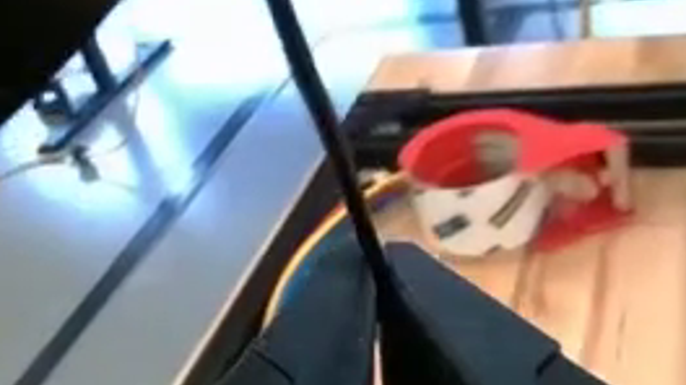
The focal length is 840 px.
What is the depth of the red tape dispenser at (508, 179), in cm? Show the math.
Actual span ≈ 12.3 cm
Opposite edges: (414, 189), (628, 167)
Apparent span = √((628 - 414)² + (189 - 167)²) = 215 px
Distance from the camera = focal length · actual span / apparent span = 840 · 12.3 / 215 = 48.1 cm
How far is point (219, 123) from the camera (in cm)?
262.4
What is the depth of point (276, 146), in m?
2.398
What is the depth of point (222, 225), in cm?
213.9
